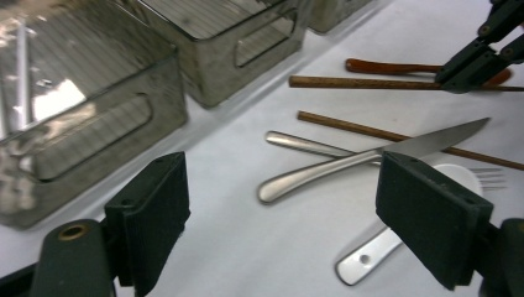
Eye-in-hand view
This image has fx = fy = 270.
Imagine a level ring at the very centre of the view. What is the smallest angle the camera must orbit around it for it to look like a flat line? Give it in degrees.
roughly 57 deg
